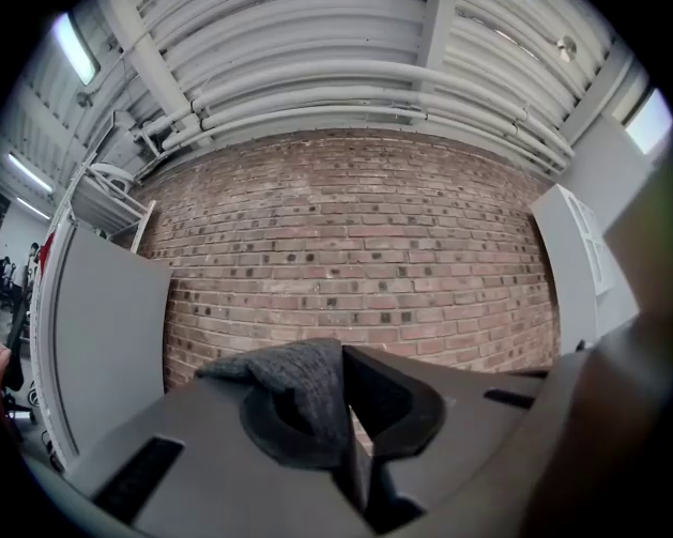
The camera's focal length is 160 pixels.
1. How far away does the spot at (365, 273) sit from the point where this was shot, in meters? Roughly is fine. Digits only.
0.61
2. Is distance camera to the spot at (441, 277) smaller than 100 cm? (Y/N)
Y
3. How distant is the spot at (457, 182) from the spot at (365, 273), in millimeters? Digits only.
801
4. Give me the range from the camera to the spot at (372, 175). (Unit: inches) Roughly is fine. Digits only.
30
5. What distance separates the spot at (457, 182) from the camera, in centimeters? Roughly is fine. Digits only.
74
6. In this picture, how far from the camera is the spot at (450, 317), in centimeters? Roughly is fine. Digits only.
55
